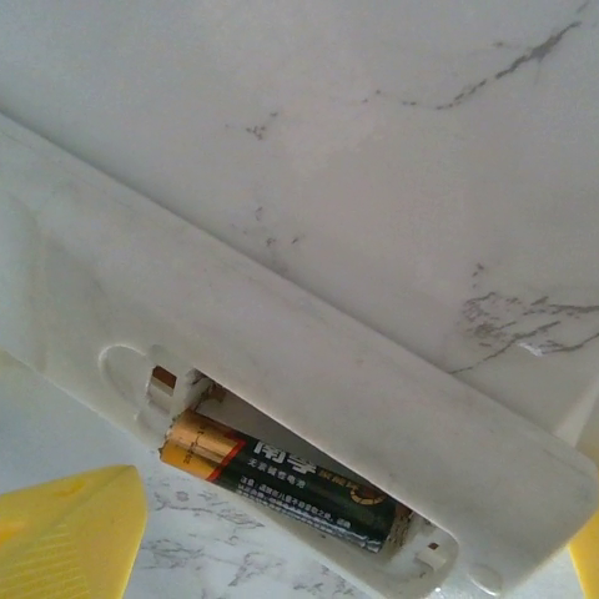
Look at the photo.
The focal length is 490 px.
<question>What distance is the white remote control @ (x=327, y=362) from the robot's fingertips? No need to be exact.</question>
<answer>About 33mm.</answer>
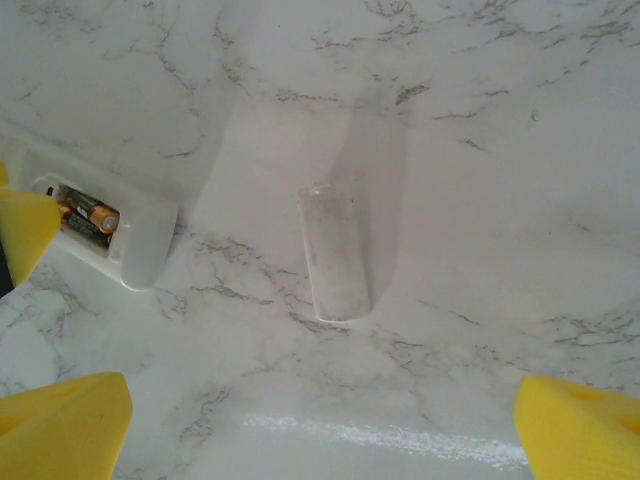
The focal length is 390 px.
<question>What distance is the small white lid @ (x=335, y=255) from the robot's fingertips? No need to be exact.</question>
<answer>About 83mm.</answer>
